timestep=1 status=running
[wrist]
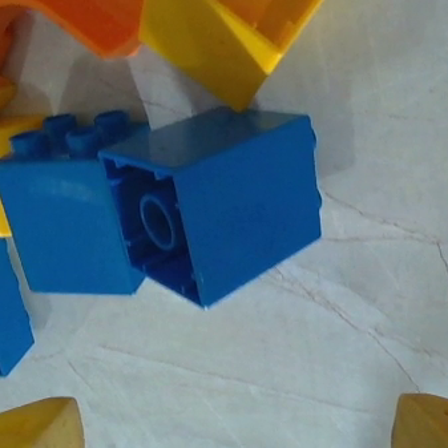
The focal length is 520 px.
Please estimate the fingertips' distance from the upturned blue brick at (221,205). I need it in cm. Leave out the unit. 4.6
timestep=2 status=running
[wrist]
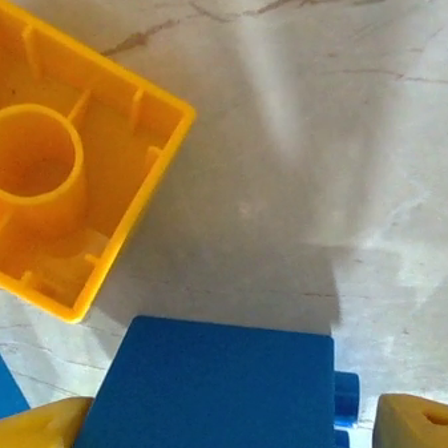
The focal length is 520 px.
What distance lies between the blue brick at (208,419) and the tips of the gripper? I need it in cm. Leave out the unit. 1.6
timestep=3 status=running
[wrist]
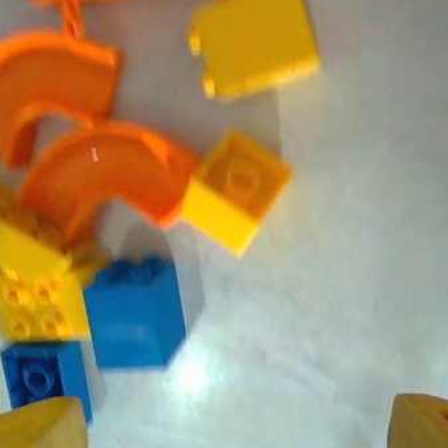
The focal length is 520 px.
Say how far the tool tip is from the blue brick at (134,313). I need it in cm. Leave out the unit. 12.9
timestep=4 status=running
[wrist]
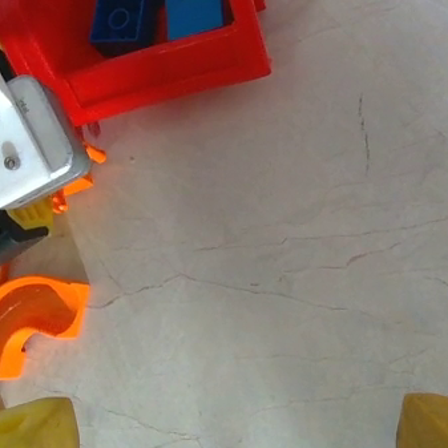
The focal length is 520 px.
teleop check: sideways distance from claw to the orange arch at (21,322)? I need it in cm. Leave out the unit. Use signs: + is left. 12.2
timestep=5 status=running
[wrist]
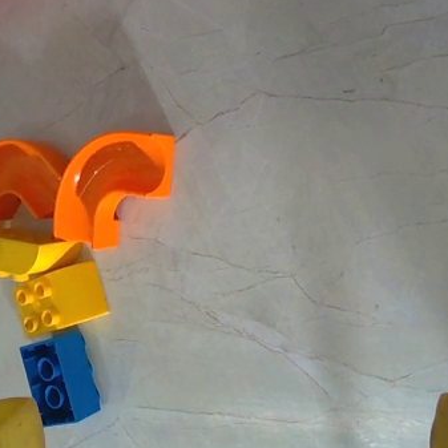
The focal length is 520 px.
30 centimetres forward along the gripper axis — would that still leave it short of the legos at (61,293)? Nope
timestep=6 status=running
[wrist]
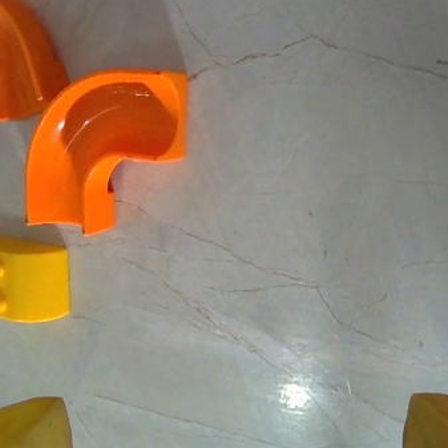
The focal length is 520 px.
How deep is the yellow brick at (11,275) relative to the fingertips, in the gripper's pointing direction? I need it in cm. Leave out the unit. 12.5
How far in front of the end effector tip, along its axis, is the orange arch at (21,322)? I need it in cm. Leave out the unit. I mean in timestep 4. 17.8
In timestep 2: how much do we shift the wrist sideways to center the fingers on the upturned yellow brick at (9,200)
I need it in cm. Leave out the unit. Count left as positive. 2.8
